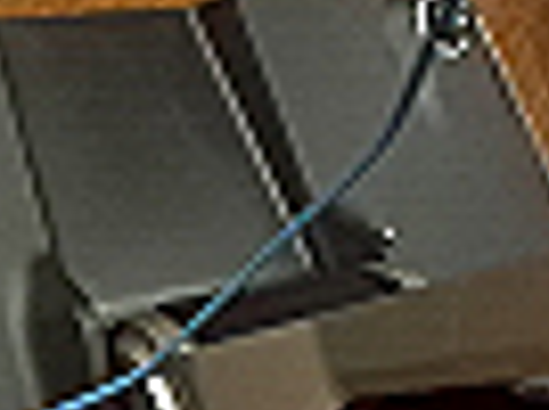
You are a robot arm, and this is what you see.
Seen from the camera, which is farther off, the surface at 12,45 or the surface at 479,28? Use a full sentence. In this photo, of the surface at 12,45 and the surface at 479,28, the more distant one is the surface at 479,28.
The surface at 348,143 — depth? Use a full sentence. Looking through the camera, the surface at 348,143 is about 56.8 centimetres away.
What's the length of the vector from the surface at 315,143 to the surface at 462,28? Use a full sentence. A string stretched from the surface at 315,143 to the surface at 462,28 would measure 18.7 centimetres.
